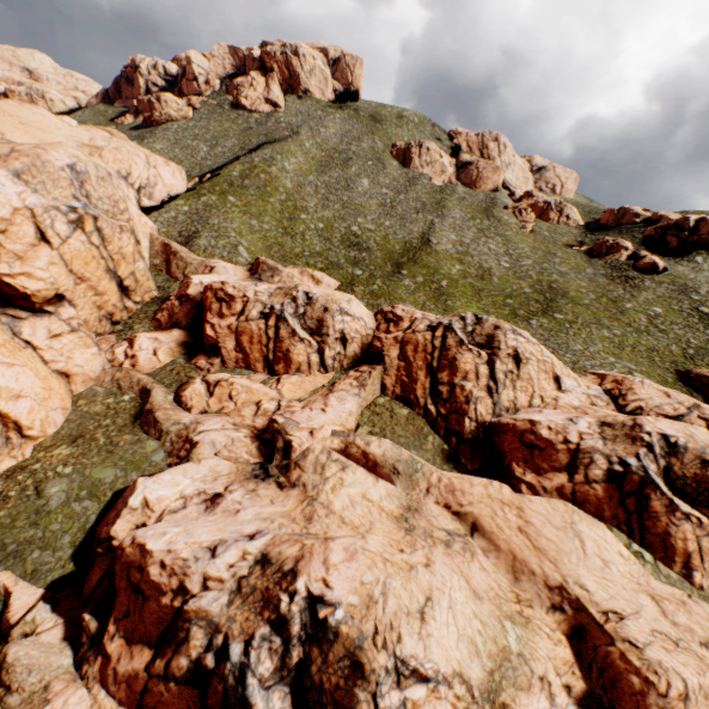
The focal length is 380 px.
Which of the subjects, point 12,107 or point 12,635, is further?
point 12,107

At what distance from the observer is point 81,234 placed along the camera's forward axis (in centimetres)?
3382

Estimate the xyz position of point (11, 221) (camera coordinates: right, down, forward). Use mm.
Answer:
(-26530, -10253, 29028)

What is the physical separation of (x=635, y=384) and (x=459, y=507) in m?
22.5

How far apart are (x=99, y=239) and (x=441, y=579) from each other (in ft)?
129

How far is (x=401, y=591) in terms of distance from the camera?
16.2 metres

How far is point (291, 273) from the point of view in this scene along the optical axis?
48.8m

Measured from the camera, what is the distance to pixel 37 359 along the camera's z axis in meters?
30.8

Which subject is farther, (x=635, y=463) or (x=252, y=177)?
(x=252, y=177)

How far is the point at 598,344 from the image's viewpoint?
4470cm

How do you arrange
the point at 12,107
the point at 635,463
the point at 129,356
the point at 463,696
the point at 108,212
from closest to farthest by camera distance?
the point at 463,696
the point at 635,463
the point at 129,356
the point at 108,212
the point at 12,107

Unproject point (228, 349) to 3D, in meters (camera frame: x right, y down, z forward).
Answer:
(-12.01, -0.46, 36.29)

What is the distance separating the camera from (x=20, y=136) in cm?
4217

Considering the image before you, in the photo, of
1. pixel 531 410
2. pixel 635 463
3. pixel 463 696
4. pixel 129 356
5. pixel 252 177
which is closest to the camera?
pixel 463 696

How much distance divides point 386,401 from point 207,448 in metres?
15.6

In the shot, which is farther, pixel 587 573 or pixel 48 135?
pixel 48 135

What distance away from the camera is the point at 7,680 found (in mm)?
15523

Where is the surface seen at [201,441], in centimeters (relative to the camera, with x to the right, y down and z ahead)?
(-1100, 627, 2723)

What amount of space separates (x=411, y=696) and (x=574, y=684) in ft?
29.1

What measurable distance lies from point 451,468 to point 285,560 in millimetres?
16261

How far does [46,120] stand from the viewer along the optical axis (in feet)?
150

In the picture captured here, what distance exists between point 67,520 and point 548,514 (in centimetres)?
2971

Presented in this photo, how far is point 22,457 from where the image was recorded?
26.3 metres
